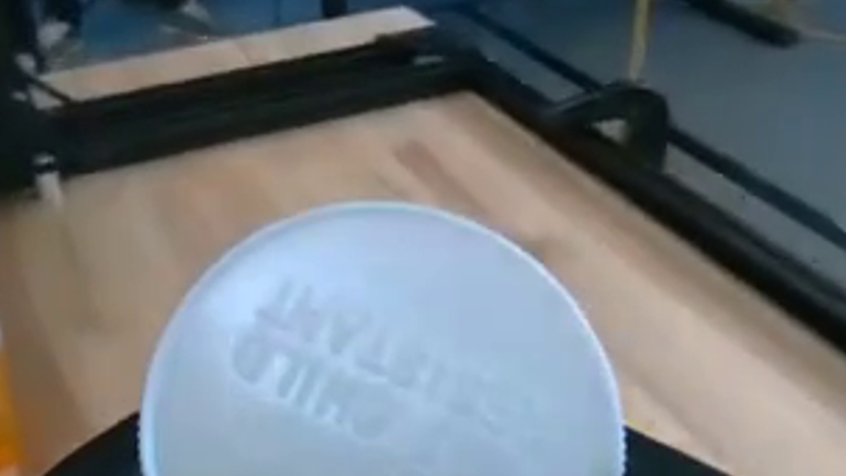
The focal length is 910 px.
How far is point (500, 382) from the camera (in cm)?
7.9
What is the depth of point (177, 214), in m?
0.55
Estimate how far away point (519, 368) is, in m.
0.08
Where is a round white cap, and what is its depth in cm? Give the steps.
Position in the image: (382, 446)
Edges: (141, 442), (623, 442)
Span in the image = 623 − 141 = 482 px
Actual span ≈ 4.2 cm
Depth = focal length × actual span / span in the image = 910 × 4.2 / 482 = 7.9 cm
